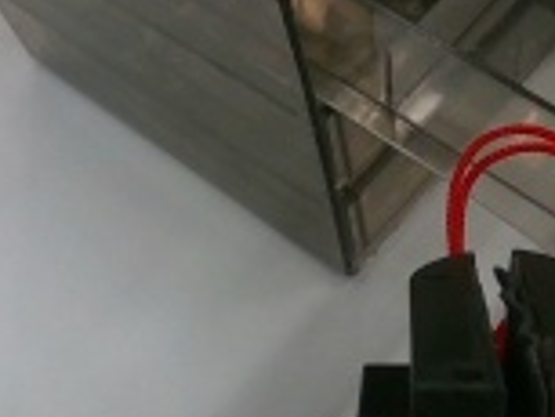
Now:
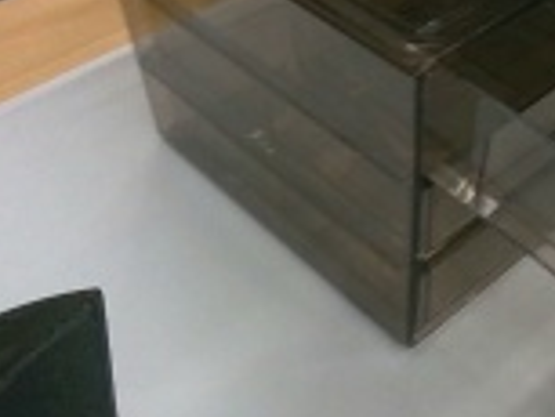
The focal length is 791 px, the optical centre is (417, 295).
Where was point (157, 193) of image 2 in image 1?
[42, 131]
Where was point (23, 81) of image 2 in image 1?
out of view
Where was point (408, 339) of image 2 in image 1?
[347, 268]
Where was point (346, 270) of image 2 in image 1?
[266, 200]
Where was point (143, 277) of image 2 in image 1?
[43, 235]
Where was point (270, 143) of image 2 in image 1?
[146, 67]
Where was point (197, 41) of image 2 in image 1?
out of view
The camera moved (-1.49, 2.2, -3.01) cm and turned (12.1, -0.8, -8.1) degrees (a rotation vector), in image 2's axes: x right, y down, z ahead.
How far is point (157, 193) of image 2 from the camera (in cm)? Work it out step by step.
Same point in image 1: (42, 131)
Lens distortion: small
Corrected for the turn = (42, 131) rotated by (-12.1, 0.8, 8.1) degrees = (80, 252)
Disparity in x = 80 - 157 = -77 px
Pixels from centre = 80 - 417 = -337 px
Depth = (focal length · move right - pixels from centre · move ahead) / disparity = (791 · (-1.49) - (-337) · (-3.01)) / (-77) = (-1178.59 - 1014.37) / (-77) = -2192.96 / (-77) = 28.5 cm
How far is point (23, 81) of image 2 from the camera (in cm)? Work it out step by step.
Same point in image 1: out of view, so can't triangulate
Depth by eye ≈ 34.3 cm
